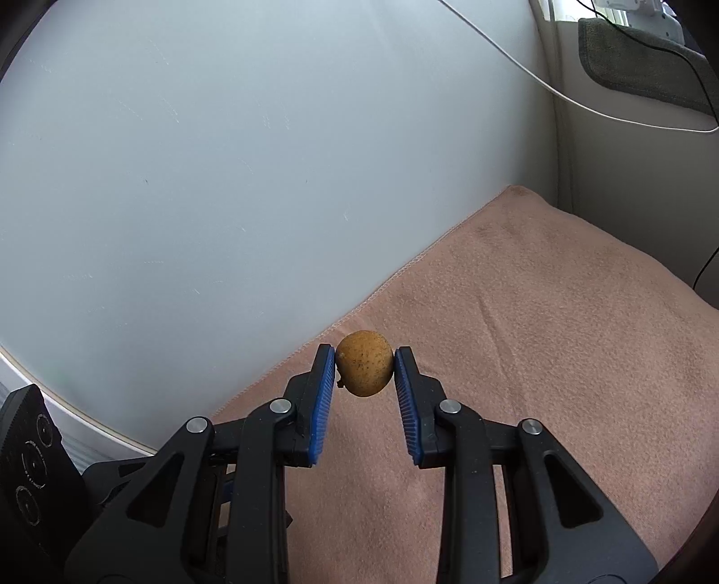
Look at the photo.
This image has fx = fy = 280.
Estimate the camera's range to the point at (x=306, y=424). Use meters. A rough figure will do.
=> 0.07 m
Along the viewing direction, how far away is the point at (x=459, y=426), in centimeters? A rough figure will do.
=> 7 cm
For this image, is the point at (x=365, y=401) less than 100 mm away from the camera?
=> No
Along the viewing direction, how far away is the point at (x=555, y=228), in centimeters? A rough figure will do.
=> 20 cm
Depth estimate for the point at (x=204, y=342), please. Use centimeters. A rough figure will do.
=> 17 cm
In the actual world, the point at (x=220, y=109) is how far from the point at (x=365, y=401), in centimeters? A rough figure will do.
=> 20 cm
